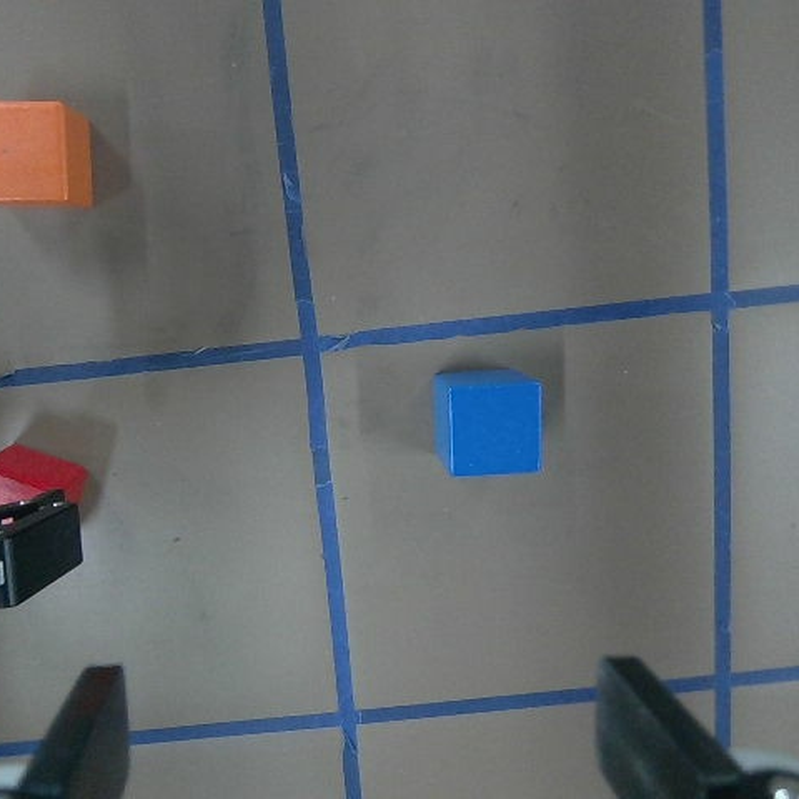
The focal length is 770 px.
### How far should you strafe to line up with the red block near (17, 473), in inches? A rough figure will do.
7 inches left

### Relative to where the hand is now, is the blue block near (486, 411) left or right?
Right

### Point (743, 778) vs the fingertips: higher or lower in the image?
Lower

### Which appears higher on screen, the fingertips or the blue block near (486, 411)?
The blue block near (486, 411)

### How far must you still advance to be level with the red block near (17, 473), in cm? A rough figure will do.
26 centimeters

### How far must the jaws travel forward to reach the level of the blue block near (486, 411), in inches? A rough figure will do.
10 inches

